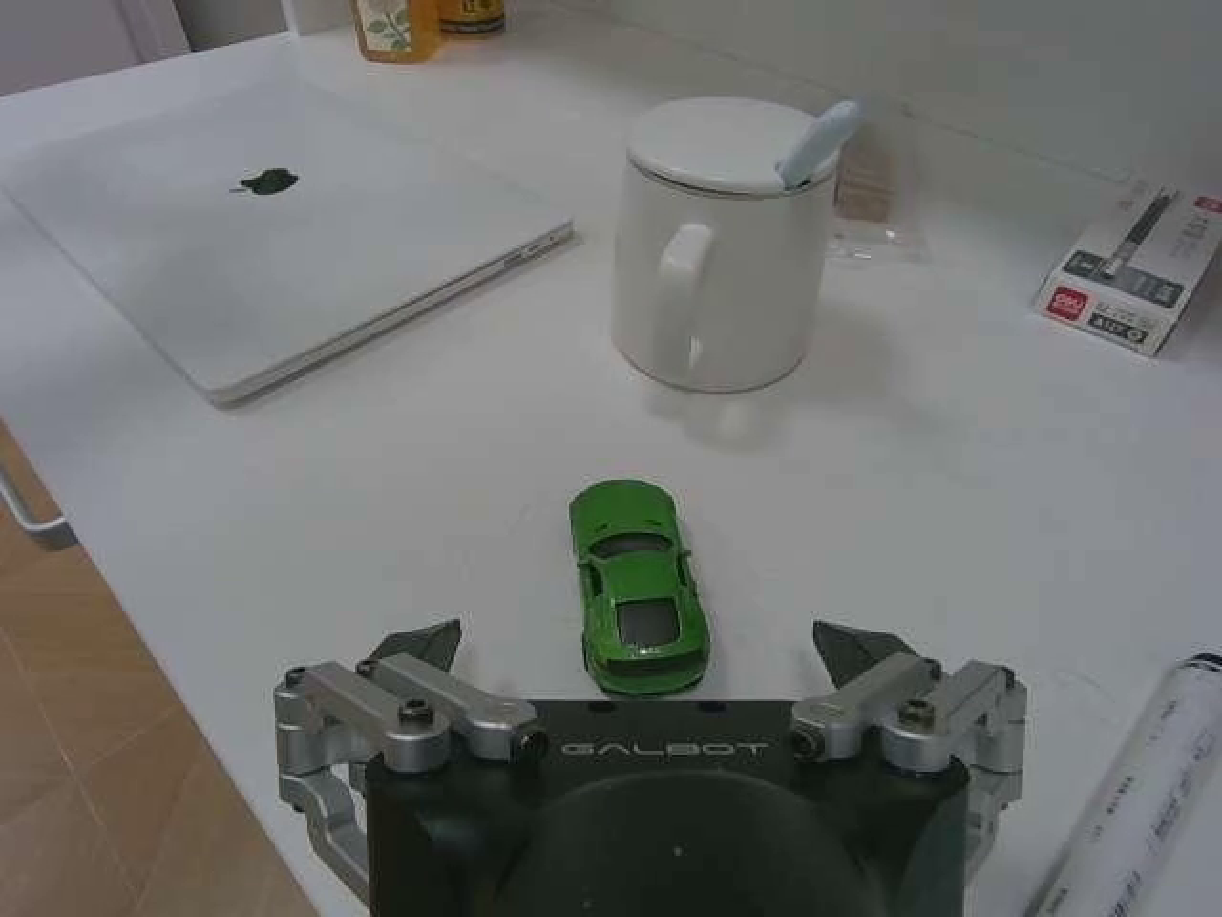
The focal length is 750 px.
Prompt: I'd like the distance from the camera to the white mug. Give it in inches. Digits only.
Response: 10.9

Prompt: I'd like the distance from the camera to the green toy car. Give it in inches. Digits only.
Response: 8.9

Prompt: Estimate the physical length of the white mug from the picture. Give it in inches. Digits only.
Response: 4.8

Prompt: Checking: how far is the green toy car from the white mug, in inches? Digits only.
Response: 5.4

Prompt: Could you tell me whether the white mug would fit into a gap 2 inches wide?
Response: No

